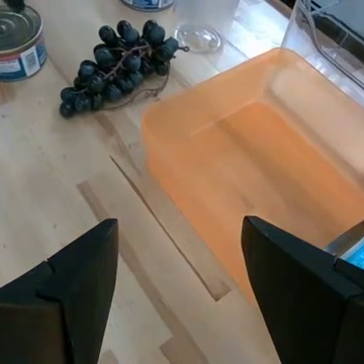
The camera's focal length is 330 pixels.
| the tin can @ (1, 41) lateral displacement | Left: 17.2 cm. |
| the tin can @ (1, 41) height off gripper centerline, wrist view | Up: 6.9 cm. |
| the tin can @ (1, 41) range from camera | 34.1 cm. |
